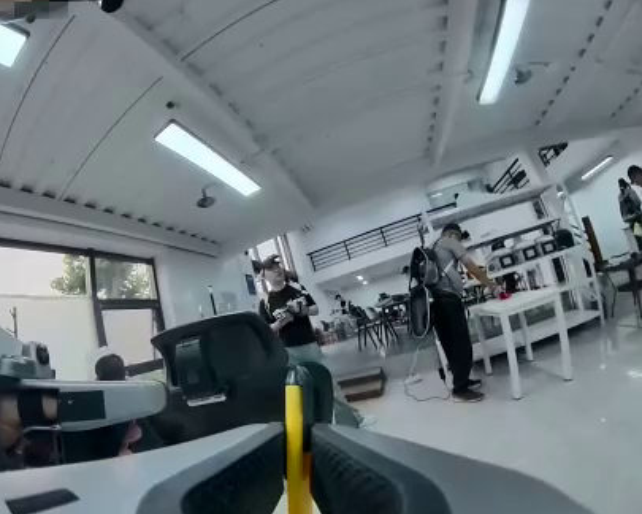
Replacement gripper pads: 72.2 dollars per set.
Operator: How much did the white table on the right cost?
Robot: The photo doesn't show what the table cost, so I can't tell.
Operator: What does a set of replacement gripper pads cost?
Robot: 72.2 dollars
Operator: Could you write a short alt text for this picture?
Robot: A gripper's view of a bright, white-walled workshop where people stand near chairs, tables and shelves.
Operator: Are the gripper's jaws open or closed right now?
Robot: Nearly closed, around something yellow.
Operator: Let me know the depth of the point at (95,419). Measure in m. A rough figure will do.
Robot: 0.1 m, roughly.
